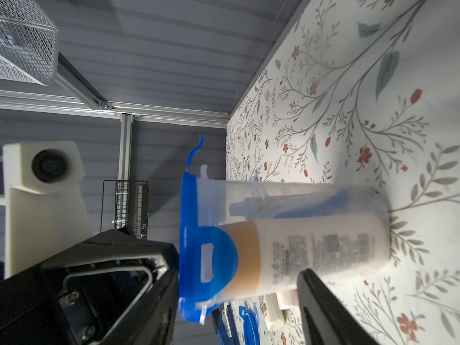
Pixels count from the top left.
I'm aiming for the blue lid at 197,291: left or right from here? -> left
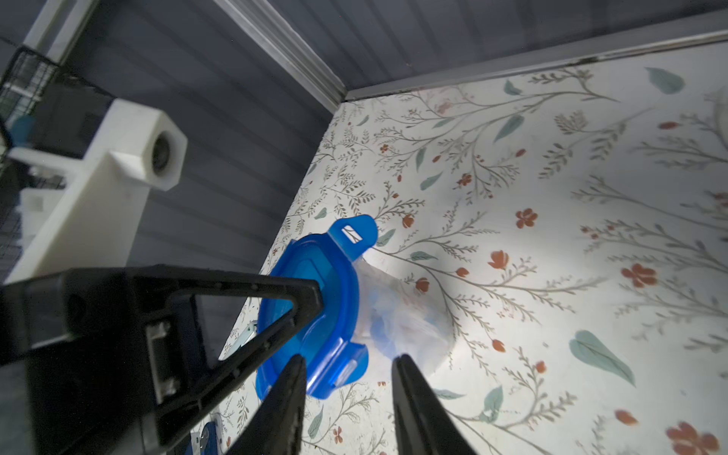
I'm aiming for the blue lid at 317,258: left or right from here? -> left
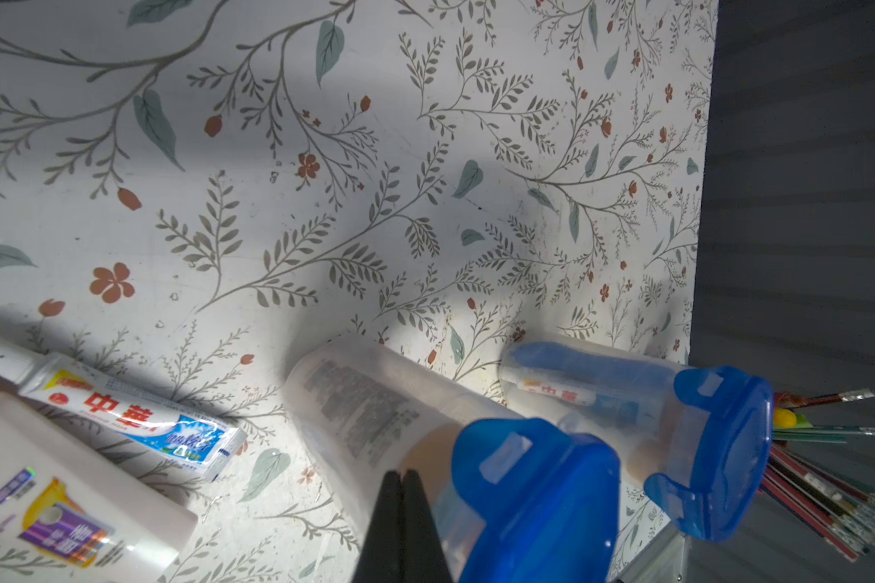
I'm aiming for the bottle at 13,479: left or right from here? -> left
